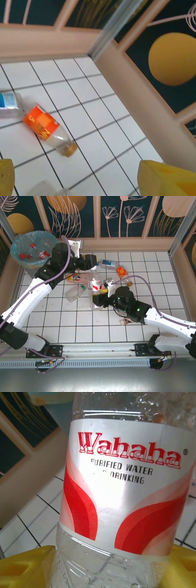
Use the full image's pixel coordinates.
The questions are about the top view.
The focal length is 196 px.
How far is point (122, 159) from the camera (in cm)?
59.3
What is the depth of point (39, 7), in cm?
53.8
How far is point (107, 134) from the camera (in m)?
0.625
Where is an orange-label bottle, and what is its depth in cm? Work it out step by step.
Location: (48, 129)
Edges: (28, 110), (73, 153)
Span in the image = sqrt((73 - 28)^2 + (153 - 110)^2) = 62 px
True span ≈ 15.2 cm
Distance from the camera = focal length * true span / span in the image = 196 * 15.2 / 62 = 48.1 cm
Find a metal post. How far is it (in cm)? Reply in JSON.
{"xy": [123, 18], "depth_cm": 74.5}
